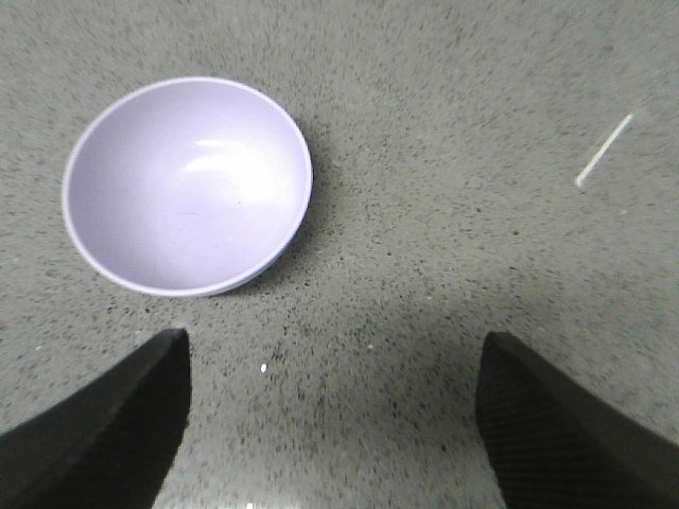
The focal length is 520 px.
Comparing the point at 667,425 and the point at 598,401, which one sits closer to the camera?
the point at 598,401

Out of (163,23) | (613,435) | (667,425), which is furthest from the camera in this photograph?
(163,23)

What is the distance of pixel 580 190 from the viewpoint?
0.351 m

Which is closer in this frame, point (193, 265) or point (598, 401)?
point (598, 401)

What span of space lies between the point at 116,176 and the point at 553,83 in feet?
1.011

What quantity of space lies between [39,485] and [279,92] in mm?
348

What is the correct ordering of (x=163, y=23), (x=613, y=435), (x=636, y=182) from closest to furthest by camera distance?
(x=613, y=435) → (x=636, y=182) → (x=163, y=23)

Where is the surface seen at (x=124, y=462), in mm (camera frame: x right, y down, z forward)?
(-34, 36, 84)

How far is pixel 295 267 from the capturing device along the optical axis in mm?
330

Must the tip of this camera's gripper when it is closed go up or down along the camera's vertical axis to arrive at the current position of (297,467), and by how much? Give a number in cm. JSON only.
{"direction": "down", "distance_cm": 9.4}

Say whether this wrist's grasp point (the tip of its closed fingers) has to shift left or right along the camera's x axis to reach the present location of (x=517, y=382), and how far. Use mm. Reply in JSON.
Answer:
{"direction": "right", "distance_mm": 34}

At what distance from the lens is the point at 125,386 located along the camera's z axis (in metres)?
0.088

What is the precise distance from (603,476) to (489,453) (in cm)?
4.6

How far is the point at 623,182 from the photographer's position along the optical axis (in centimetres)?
35.3

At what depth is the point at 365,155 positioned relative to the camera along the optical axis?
1.189ft

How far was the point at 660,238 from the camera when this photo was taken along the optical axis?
33.8 cm

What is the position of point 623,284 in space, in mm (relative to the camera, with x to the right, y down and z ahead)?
(175, 29, 325)

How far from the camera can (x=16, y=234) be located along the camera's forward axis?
339 mm

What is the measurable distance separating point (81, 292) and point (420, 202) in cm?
22.1

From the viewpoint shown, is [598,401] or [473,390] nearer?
[598,401]

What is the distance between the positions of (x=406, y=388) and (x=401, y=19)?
0.918ft

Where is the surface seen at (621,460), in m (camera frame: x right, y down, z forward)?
(0.038, 0.030, 0.070)

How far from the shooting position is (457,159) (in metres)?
0.361

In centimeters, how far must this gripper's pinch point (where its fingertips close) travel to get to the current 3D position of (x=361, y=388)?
19.0

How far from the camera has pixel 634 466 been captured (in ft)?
0.226

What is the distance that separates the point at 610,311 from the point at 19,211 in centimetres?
37.8

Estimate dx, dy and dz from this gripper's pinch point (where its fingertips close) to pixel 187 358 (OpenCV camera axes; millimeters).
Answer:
(-33, -4, -7)
